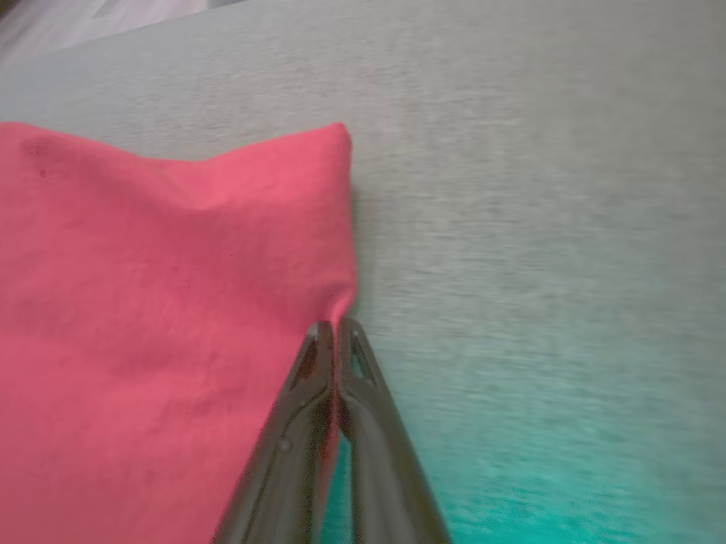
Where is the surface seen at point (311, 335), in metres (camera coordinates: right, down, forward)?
(-0.013, 0.016, 0.090)

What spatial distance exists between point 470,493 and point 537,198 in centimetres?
8.3

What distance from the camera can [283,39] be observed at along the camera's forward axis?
0.198m

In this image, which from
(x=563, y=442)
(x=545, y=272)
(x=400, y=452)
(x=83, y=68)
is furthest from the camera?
(x=83, y=68)

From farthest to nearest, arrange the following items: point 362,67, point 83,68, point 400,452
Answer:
point 83,68 → point 362,67 → point 400,452

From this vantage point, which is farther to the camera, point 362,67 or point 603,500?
point 362,67

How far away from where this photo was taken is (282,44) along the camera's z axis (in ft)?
0.641

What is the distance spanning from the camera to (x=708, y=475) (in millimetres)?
76

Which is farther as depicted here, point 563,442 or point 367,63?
point 367,63

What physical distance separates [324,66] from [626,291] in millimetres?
150

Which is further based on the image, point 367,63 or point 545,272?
point 367,63

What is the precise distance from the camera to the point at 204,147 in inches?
6.09

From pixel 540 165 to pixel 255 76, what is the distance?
0.135 metres

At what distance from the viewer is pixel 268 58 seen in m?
0.189

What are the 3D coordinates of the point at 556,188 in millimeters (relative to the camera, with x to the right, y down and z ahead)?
(57, -24, 116)

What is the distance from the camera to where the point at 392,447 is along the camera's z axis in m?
0.062

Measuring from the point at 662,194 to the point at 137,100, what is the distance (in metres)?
0.231

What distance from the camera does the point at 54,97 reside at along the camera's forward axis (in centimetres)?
22.5

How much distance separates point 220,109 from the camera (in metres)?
0.169

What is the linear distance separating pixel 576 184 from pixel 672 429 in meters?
0.069

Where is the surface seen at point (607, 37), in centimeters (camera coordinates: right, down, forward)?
(9.3, -9.0, 15.3)

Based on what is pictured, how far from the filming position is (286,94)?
16.5cm

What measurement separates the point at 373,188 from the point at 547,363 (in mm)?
74
